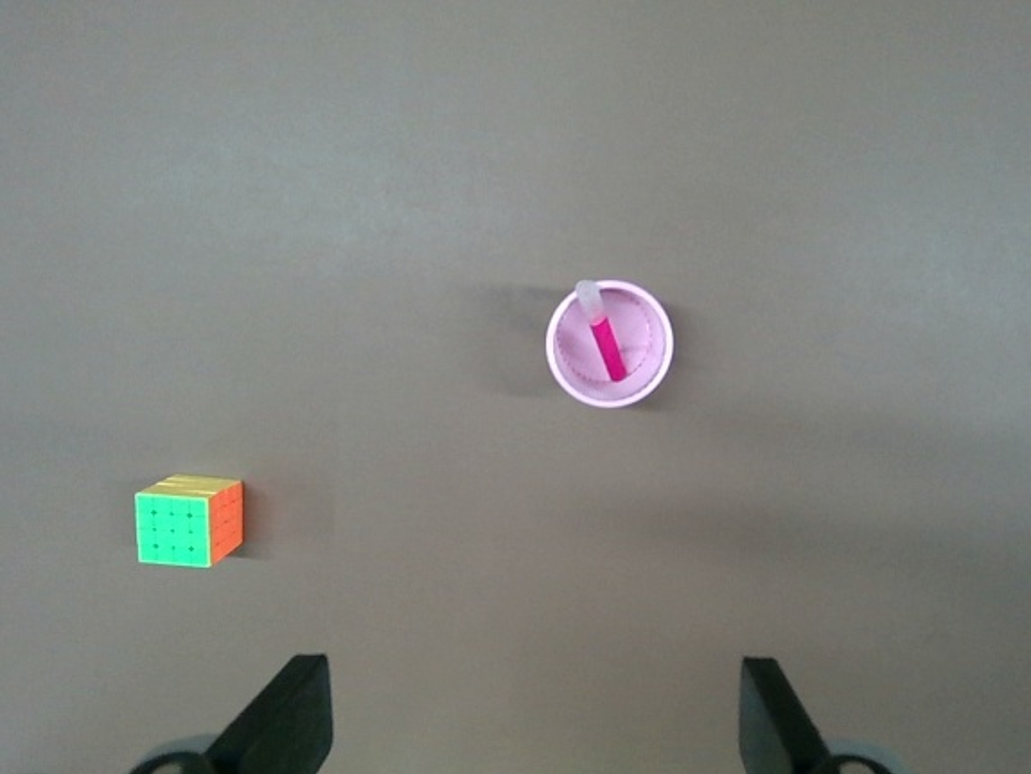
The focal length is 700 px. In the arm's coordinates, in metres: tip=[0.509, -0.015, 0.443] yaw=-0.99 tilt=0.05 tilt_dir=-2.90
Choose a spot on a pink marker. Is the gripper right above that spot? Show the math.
Pink marker: at (588, 295)
Spot straight below the gripper: (576, 441)
Gap right in the image ≈ 0.013 m
Gap up in the image ≈ 0.117 m
Image right, in the arm's axes = (cos(yaw), sin(yaw)) = (cos(-0.99), sin(-0.99)) = (0.549, -0.836)
Image up, in the arm's axes = (-sin(yaw), cos(yaw)) = (0.836, 0.549)
Move = gap right × image right + gap up × image up = 0.013 × (0.549, -0.836) + 0.117 × (0.836, 0.549) = (0.105, 0.053) m
New position = tip + move = (0.509, -0.015) + (0.105, 0.053) = (0.614, 0.038) m
Length of the move = √(0.105² + 0.053²) = 0.118 m
Lined up (within 0.02 m)? 0.118 ≥ 0.02, so no
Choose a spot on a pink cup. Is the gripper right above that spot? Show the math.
Pink cup: at (629, 322)
Spot straight below the gripper: (576, 441)
Gap right in the image ≈ 0.046 m
Gap up in the image ≈ 0.101 m
Image right, in the arm's axes = (cos(yaw), sin(yaw)) = (cos(-0.99), sin(-0.99)) = (0.549, -0.836)
Image up, in the arm's axes = (-sin(yaw), cos(yaw)) = (0.836, 0.549)
Move = gap right × image right + gap up × image up = 0.046 × (0.549, -0.836) + 0.101 × (0.836, 0.549) = (0.110, 0.017) m
New position = tip + move = (0.509, -0.015) + (0.110, 0.017) = (0.619, 0.002) m
Length of the move = √(0.110² + 0.017²) = 0.111 m
Lined up (within 0.02 m)? 0.111 ≥ 0.02, so no
